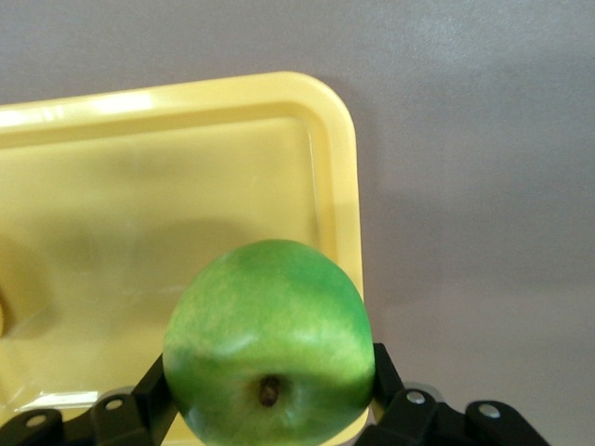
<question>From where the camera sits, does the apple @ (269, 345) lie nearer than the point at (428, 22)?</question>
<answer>Yes</answer>
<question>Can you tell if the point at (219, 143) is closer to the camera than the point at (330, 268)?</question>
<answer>No</answer>
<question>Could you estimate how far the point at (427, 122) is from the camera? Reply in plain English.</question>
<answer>Maybe 212 mm.</answer>
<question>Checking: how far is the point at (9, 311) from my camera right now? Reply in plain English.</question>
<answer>Approximately 269 mm.</answer>
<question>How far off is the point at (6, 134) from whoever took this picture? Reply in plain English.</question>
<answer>It's 200 mm away.</answer>
